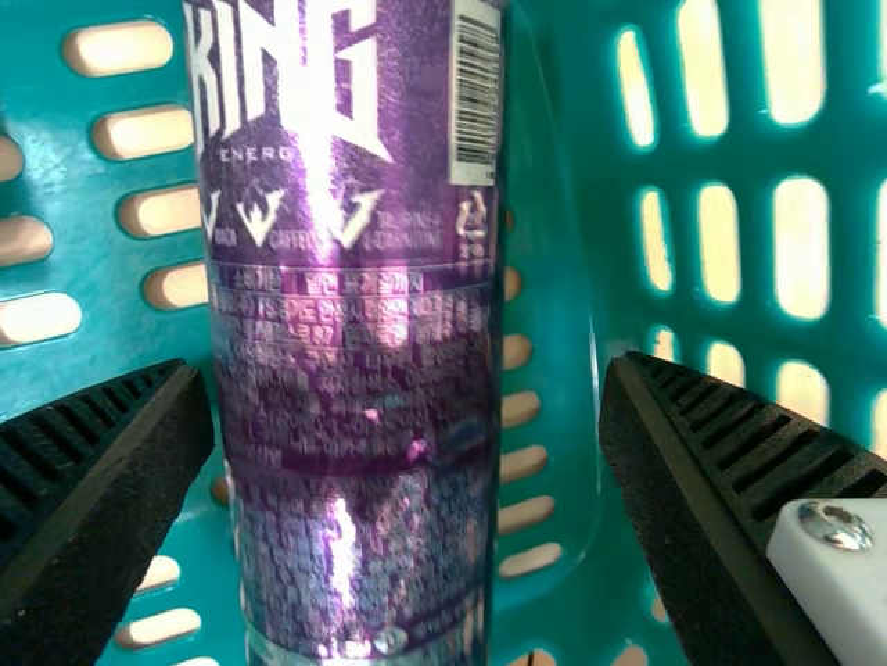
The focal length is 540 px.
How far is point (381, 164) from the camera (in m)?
0.08
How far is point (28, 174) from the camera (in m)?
0.12
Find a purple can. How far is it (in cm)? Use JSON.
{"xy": [349, 114], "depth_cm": 7.5}
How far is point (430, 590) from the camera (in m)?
0.09
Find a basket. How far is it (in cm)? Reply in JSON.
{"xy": [697, 194], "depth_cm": 11.3}
